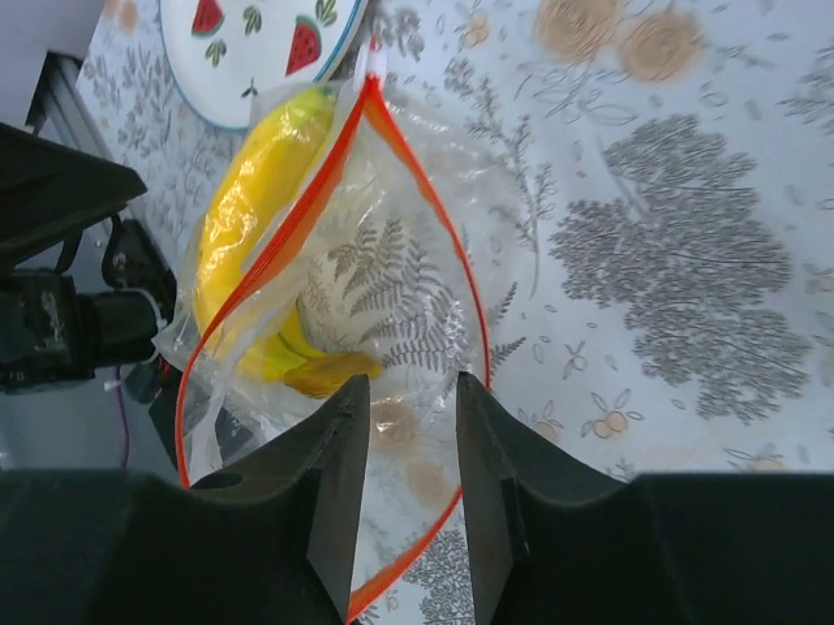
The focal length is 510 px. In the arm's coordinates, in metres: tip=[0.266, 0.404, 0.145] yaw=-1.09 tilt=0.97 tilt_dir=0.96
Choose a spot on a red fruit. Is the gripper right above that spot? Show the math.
Red fruit: at (305, 51)
Where the gripper would land: (557, 347)
Offset right in the image ≈ -0.155 m
Offset up in the image ≈ 0.177 m
Image right, in the arm's axes = (cos(yaw), sin(yaw)) = (cos(-1.09), sin(-1.09)) = (0.462, -0.887)
Image up, in the arm's axes = (-sin(yaw), cos(yaw)) = (0.887, 0.462)
Move = offset right * image right + offset up * image up = -0.155 * (0.462, -0.887) + 0.177 * (0.887, 0.462) = (0.085, 0.219) m
Goal = tip + move = (0.266, 0.404) + (0.085, 0.219) = (0.351, 0.623) m
Length of the move = sqrt(0.085^2 + 0.219^2) = 0.235 m
Lined up (within 0.02 m)? 0.235 >= 0.02, so no
